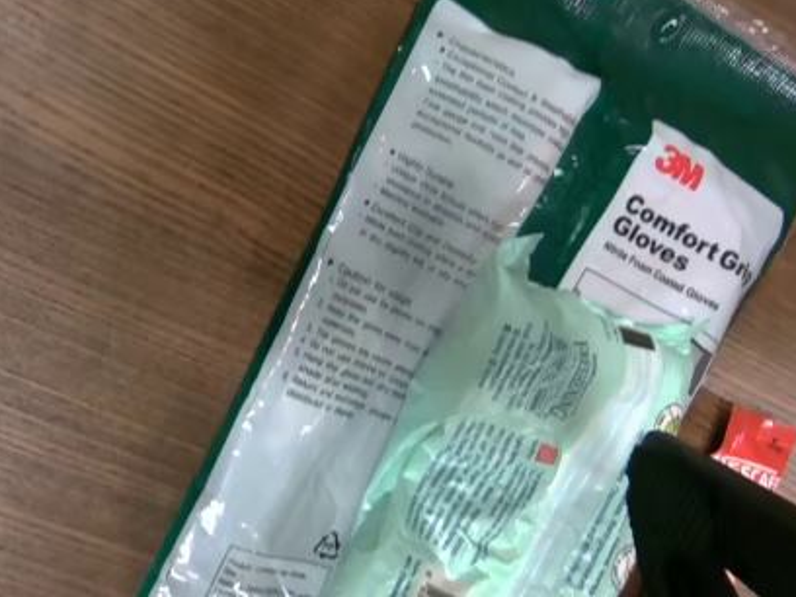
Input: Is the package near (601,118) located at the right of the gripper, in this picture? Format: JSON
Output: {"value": true}
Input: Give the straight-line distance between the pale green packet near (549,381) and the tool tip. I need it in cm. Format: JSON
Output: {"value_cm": 8}
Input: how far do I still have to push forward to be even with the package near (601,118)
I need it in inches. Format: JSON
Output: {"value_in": 4}
